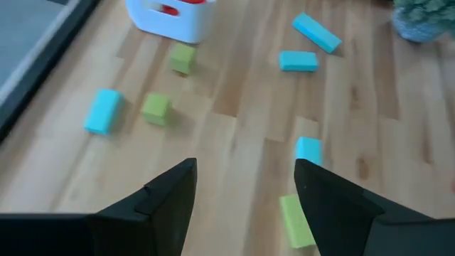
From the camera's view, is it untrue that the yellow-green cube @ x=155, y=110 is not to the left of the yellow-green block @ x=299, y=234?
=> Yes.
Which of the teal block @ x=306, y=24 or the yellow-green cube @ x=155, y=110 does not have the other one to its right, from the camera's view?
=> The teal block.
